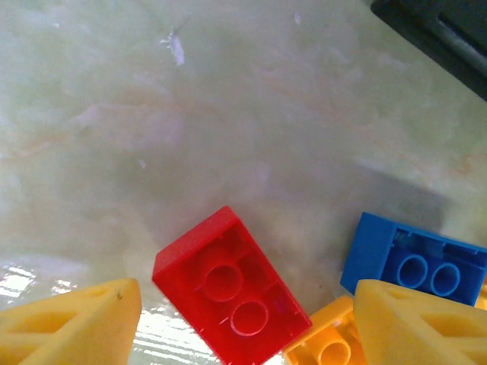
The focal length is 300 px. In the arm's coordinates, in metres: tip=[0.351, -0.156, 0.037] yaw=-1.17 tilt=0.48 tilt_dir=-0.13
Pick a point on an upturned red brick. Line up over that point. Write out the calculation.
Upturned red brick: at (232, 297)
Spot straight below the gripper: (246, 274)
Offset right in the picture ≈ -0.004 m
Offset up in the picture ≈ -0.007 m
Picture right, in the arm's axes = (cos(yaw), sin(yaw)) = (cos(-1.17), sin(-1.17)) = (0.390, -0.921)
Picture up, in the arm's axes = (-sin(yaw), cos(yaw)) = (0.921, 0.390)
Move = offset right * picture right + offset up * picture up = -0.004 * (0.390, -0.921) + (-0.007) * (0.921, 0.390) = (-0.008, 0.001) m
Goal = tip + move = (0.351, -0.156) + (-0.008, 0.001) = (0.343, -0.155) m
Distance to move = sqrt((-0.008)^2 + 0.001^2) = 0.008 m
Lined up to begin with (within 0.02 m)? 0.008 < 0.02, so yes
